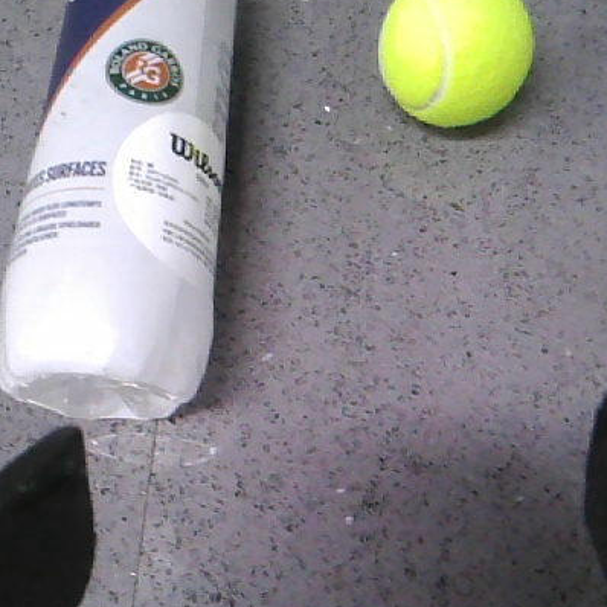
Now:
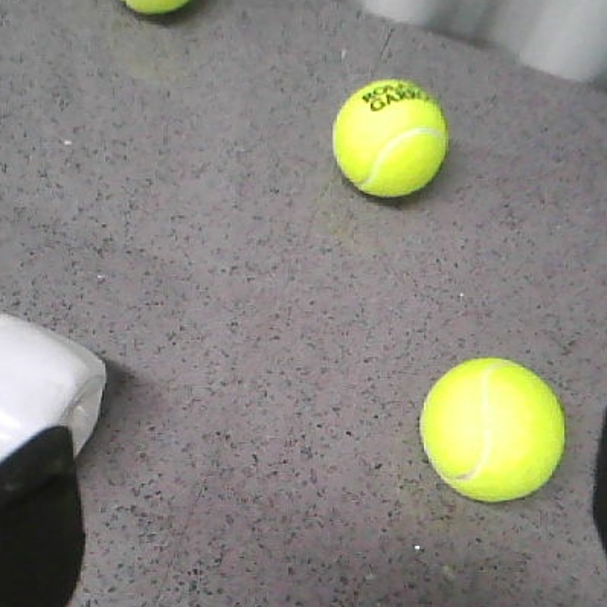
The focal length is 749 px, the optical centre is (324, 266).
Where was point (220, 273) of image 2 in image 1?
hidden
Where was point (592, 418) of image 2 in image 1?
[568, 30]
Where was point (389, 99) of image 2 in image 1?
out of view
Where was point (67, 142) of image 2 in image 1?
out of view
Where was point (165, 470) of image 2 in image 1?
hidden
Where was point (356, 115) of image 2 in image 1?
out of view
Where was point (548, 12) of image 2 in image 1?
out of view
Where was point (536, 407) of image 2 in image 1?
out of view
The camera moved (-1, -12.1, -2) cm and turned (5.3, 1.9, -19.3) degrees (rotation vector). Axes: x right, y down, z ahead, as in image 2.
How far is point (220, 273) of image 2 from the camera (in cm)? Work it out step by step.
Match in image 1: hidden, so can't triangulate
Estimated depth ~ 42.3 cm
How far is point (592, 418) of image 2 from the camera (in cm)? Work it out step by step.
Match in image 1: (568, 30)
Lens distortion: small
Corrected for the turn = (568, 30) rotated by (-5.3, -1.9, 19.3) degrees = (588, 191)
Parallax in y = 191 - 418 = -227 px
Pixels from centre = 191 - 266 = -75 px
Depth = (focal length * move down - pixels from centre * move ahead) / parallax = (749 * (-12.1) - (-75) * (-2)) / (-227) = (-9062.9 - 150) / (-227) = -9212.9 / (-227) = 40.6 cm
